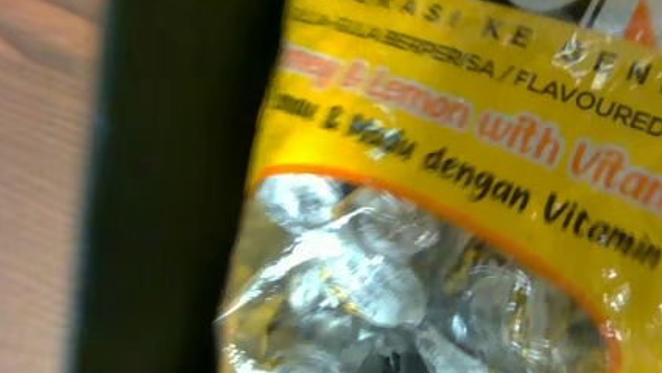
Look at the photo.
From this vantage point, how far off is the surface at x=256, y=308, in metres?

0.104 m

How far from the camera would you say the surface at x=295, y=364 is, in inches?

4.0 in

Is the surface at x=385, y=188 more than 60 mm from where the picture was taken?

yep

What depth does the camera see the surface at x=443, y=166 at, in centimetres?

8.0 cm

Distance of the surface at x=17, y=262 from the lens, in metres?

0.198 m

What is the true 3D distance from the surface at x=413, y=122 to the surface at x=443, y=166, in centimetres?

0.9 cm

